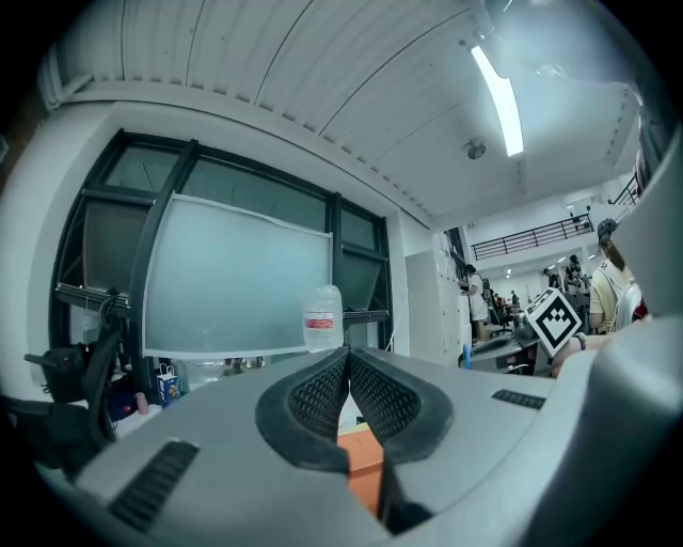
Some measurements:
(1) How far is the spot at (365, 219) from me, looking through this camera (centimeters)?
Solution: 238.1 cm
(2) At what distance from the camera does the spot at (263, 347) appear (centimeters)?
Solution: 118.3 cm
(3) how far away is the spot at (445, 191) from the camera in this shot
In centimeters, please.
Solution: 210.3 cm
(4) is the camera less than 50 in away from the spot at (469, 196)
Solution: no
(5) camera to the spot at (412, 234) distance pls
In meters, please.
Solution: 2.376 m
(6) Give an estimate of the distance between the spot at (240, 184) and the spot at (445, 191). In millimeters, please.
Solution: 2723 mm
